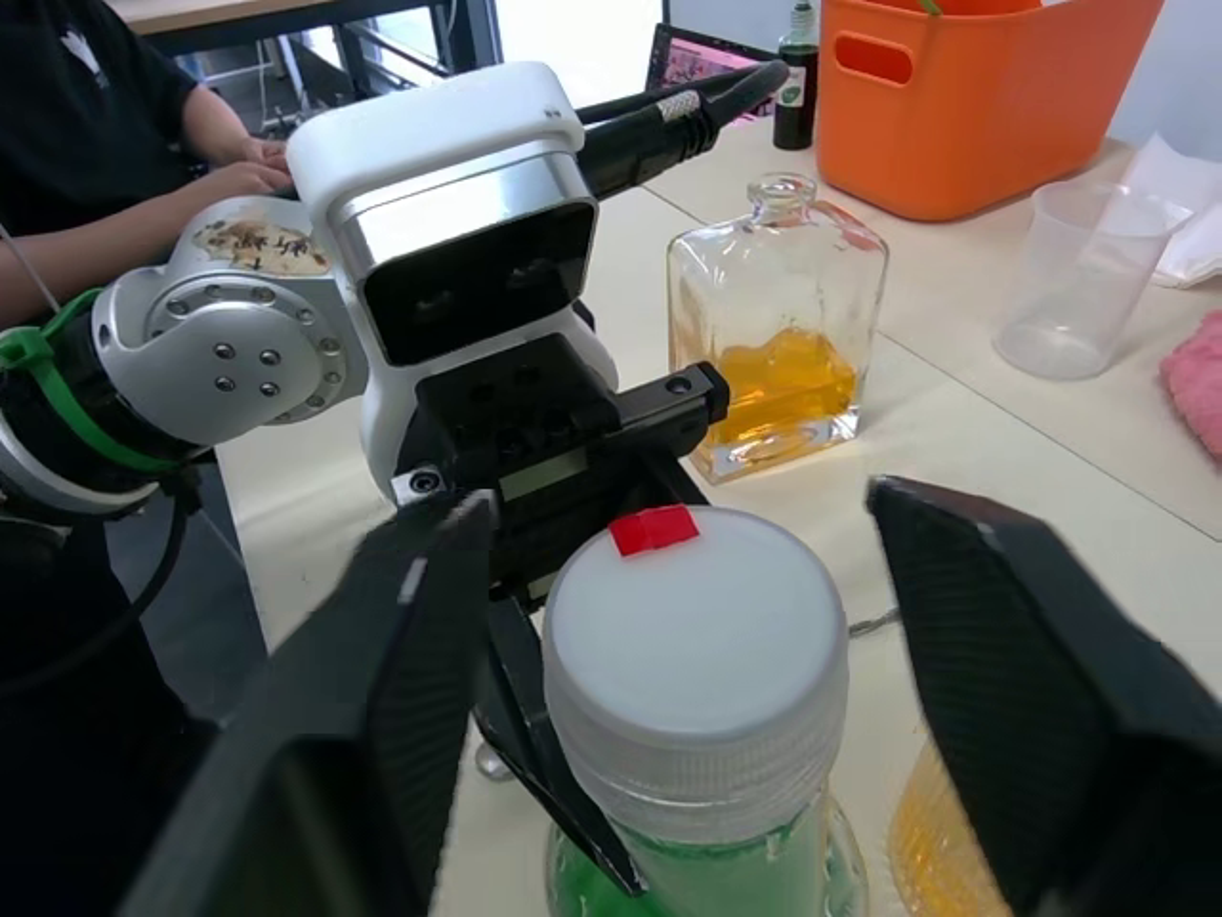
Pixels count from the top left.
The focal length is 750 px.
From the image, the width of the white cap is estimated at 3.6 centimetres.
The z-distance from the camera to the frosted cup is 40.5 centimetres.
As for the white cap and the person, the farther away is the person.
